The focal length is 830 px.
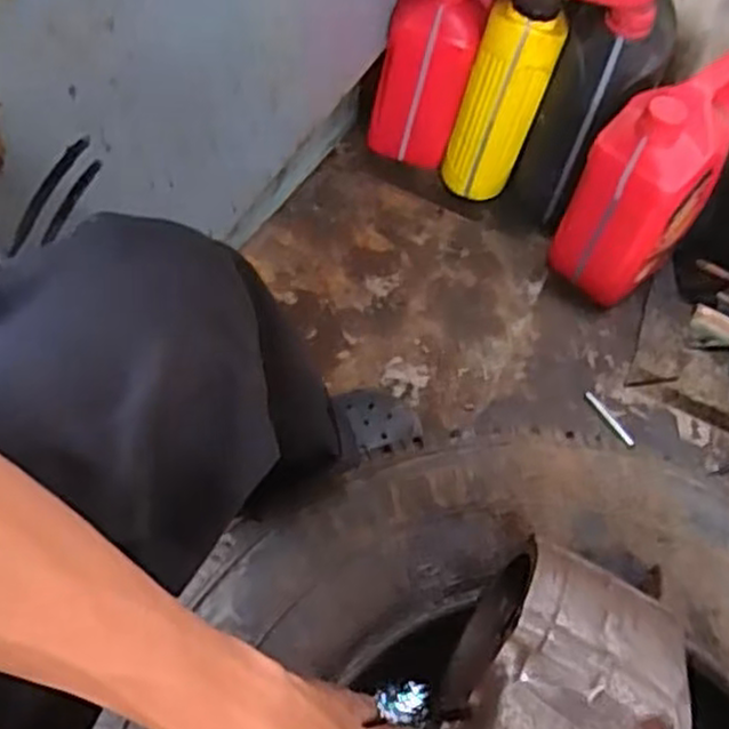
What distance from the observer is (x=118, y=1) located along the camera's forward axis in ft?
1.778

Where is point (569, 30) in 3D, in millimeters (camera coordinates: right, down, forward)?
(237, -386, 957)

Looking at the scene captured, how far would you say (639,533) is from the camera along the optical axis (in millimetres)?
716

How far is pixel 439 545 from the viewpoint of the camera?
2.277ft

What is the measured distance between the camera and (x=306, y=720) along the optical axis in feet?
1.240

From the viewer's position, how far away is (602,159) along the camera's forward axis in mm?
930

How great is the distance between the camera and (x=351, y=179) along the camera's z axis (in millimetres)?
1129

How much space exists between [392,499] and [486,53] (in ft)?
1.861

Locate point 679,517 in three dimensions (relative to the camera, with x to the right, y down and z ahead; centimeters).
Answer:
(27.2, 13.2, 71.9)

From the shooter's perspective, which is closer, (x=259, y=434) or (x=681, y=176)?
(x=259, y=434)

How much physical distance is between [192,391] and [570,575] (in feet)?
1.121

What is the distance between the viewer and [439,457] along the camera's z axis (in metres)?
0.731

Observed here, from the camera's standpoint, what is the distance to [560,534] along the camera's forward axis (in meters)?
0.705

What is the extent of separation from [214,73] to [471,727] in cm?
54.8

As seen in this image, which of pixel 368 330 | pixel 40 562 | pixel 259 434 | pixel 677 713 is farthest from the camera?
pixel 368 330

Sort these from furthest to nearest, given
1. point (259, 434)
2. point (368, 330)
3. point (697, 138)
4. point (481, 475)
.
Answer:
1. point (368, 330)
2. point (697, 138)
3. point (481, 475)
4. point (259, 434)

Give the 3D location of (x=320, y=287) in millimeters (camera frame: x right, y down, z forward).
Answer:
(-55, -97, 1044)

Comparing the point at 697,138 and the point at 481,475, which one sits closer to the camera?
the point at 481,475

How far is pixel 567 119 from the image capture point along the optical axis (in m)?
1.024

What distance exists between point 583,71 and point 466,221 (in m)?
0.241

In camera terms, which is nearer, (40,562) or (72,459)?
(40,562)

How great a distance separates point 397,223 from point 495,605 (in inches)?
22.58

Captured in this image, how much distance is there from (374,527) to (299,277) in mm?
446
